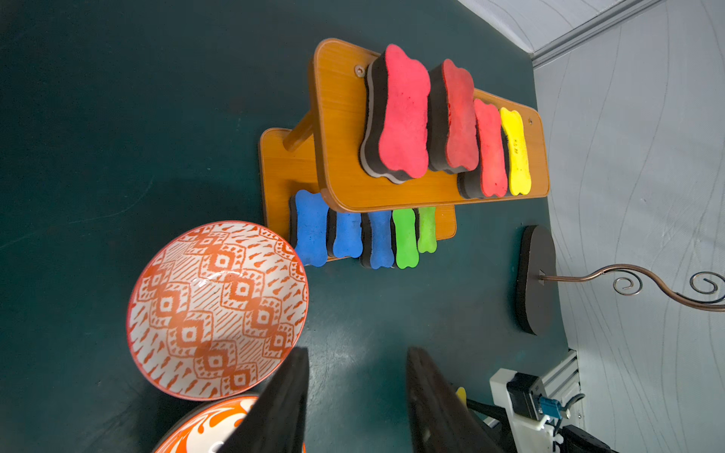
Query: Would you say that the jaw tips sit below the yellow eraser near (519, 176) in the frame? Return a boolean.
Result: True.
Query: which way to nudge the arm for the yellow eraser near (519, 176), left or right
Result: The answer is right.
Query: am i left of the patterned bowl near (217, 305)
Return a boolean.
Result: False
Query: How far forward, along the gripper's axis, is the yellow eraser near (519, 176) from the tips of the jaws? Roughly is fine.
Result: 140 mm forward.
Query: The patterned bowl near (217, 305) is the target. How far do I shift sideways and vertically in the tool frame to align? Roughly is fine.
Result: It's 119 mm left and 70 mm down.
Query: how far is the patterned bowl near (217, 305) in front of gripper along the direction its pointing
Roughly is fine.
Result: 99 mm from the fingertips.
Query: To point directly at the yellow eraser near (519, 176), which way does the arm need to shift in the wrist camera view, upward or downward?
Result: Looks like up.
